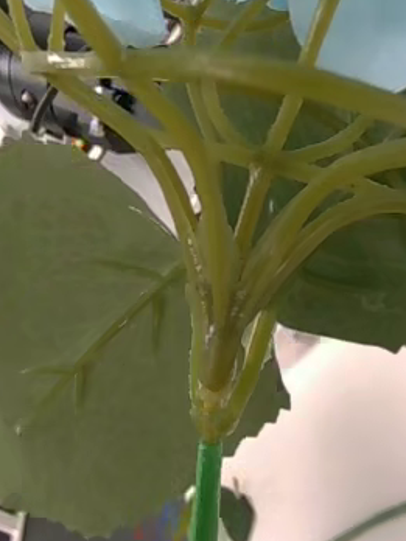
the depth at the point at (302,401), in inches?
about 24.7in
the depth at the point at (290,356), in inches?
about 27.1in
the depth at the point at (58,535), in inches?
about 104.7in
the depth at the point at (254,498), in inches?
about 23.8in
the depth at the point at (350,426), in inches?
about 21.8in
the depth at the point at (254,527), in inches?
about 22.9in
